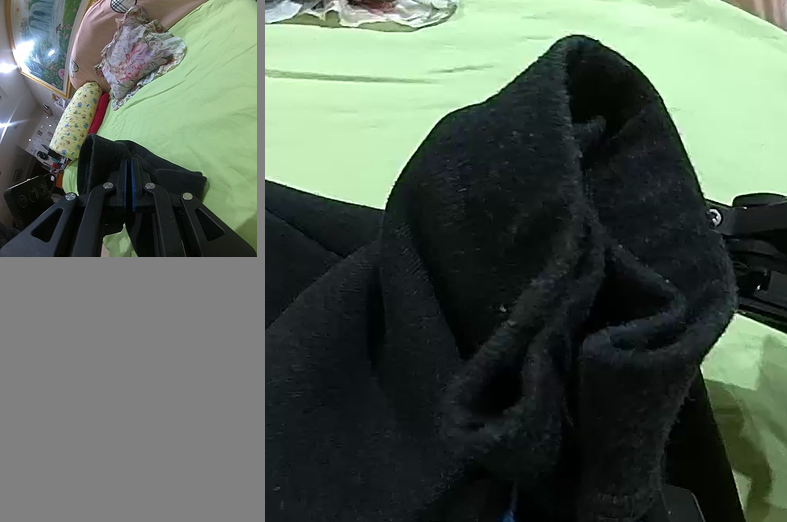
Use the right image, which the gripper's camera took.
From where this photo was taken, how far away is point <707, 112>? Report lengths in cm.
I'd estimate 43.1 cm.
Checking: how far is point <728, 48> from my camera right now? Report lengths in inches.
The depth is 22.3 in.
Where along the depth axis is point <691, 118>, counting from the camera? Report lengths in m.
Point <691, 118> sits about 0.416 m away.
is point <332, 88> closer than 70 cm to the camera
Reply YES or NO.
YES
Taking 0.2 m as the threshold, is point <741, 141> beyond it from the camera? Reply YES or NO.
YES
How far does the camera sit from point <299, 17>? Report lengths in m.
The camera is 0.359 m from point <299, 17>.
